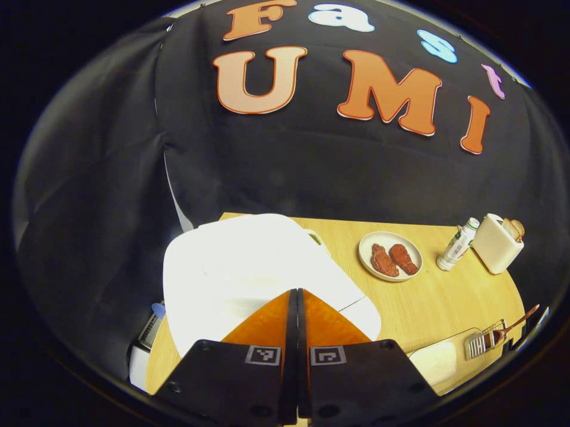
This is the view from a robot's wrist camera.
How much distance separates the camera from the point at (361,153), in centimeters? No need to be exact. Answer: 52 cm
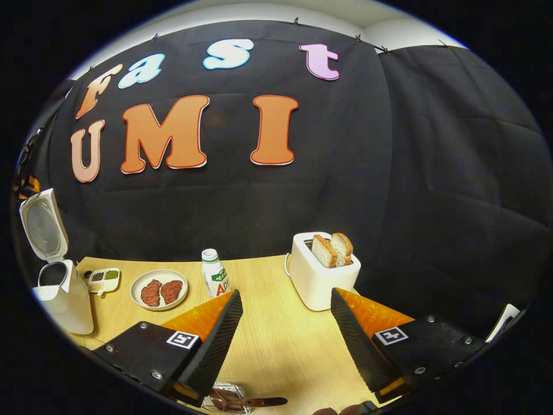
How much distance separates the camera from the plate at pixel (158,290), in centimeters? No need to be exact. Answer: 42 cm
